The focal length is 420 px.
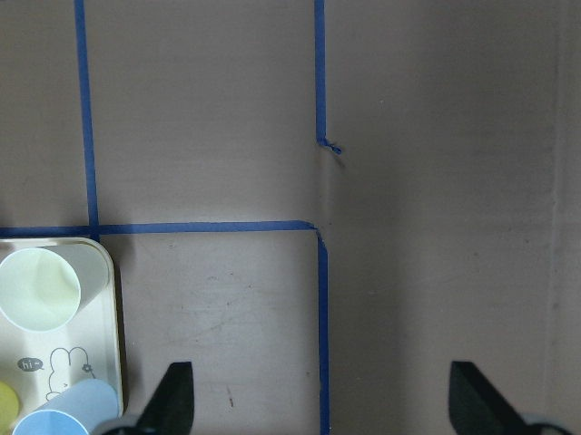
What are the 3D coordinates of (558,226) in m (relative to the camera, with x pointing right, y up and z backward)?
(0.274, -0.007, -0.434)

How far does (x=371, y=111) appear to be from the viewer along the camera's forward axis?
425 millimetres

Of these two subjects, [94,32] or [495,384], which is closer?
[94,32]

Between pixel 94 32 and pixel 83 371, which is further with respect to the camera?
pixel 83 371

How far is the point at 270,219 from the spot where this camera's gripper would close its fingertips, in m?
0.287

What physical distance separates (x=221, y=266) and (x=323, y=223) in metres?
0.118

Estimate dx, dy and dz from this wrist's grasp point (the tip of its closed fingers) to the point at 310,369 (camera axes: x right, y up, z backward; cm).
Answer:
(0.7, -10.5, -29.5)

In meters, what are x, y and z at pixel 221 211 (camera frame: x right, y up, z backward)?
(-0.075, 0.008, -0.440)

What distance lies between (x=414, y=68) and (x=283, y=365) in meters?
0.338

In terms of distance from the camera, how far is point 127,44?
42.4 centimetres

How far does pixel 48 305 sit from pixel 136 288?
0.084 meters

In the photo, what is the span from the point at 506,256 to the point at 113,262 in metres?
0.414

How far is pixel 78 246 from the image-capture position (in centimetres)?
41.9

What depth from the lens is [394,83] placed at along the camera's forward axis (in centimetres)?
42.2

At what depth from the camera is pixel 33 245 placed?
0.447 m

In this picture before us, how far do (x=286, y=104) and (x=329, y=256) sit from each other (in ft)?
0.536

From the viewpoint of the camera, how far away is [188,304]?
1.481 ft

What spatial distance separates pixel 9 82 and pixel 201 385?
1.235 ft

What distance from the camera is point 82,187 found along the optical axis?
1.446 feet

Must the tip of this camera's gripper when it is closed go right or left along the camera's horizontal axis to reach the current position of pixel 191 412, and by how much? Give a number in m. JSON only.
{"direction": "left", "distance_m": 0.047}

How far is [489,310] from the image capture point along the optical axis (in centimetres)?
44.4

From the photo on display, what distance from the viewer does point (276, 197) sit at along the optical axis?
0.437 m

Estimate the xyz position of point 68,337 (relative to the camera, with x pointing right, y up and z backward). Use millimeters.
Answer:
(-245, -129, -459)

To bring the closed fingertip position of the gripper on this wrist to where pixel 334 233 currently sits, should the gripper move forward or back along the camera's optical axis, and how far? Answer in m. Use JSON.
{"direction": "forward", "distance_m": 0.279}
